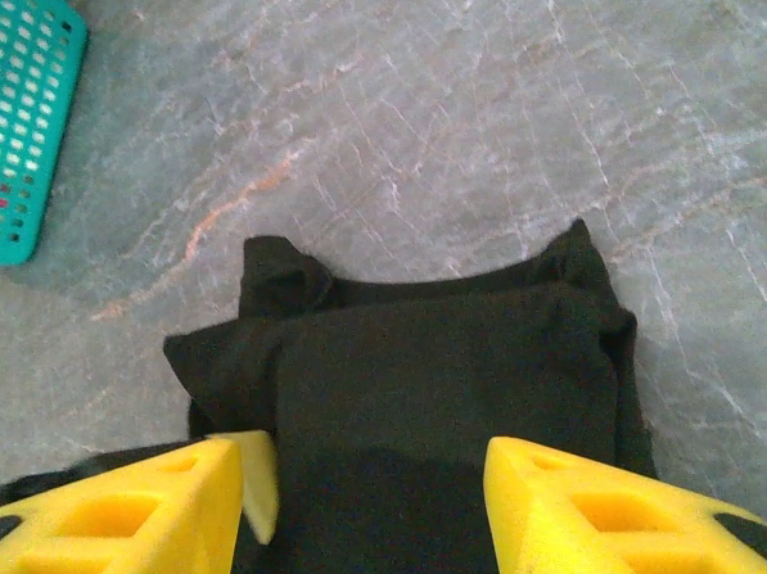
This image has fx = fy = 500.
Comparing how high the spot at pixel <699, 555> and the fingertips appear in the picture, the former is lower.
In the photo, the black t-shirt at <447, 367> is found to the right of the gripper.
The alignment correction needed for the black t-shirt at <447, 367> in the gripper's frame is 0.027 m to the right and 0.025 m down.
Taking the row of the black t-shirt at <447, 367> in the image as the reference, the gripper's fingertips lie below it.
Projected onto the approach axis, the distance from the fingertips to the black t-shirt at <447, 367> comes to 0.063 m.
